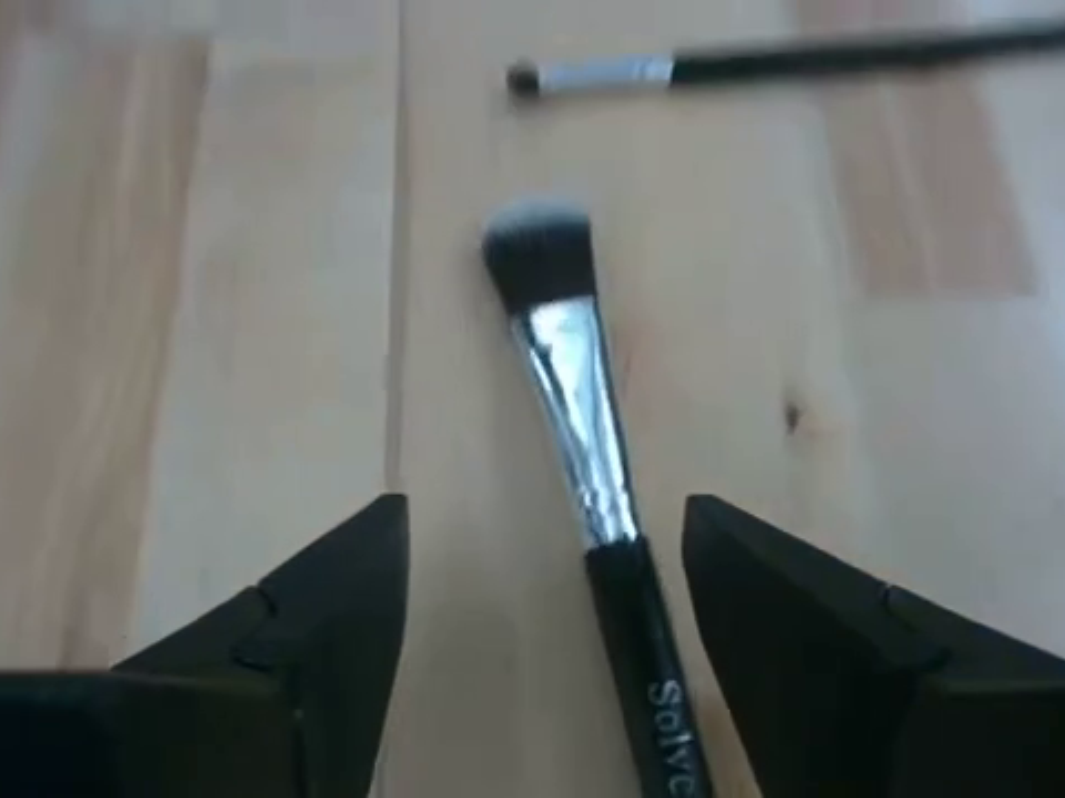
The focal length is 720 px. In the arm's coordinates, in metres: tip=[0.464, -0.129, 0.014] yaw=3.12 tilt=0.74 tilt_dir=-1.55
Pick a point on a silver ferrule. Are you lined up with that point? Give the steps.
Silver ferrule: at (575, 422)
Going straight down, the gripper lands at: (547, 556)
Error right in the picture ≈ 0.006 m
Error up in the picture ≈ 0.023 m
Picture right, in the arm's axes = (cos(yaw), sin(yaw)) = (cos(3.12), sin(3.12)) = (-1.000, 0.022)
Picture up, in the arm's axes = (-sin(yaw), cos(yaw)) = (-0.022, -1.000)
Move = error right · picture right + error up · picture up = 0.006 · (-1.000, 0.022) + 0.023 · (-0.022, -1.000) = (-0.007, -0.023) m
Goal = tip + move = (0.464, -0.129) + (-0.007, -0.023) = (0.457, -0.152) m
Length of the move = √((-0.007)² + (-0.023)²) = 0.024 m
Lined up (within 0.02 m)? 0.024 ≥ 0.02, so no
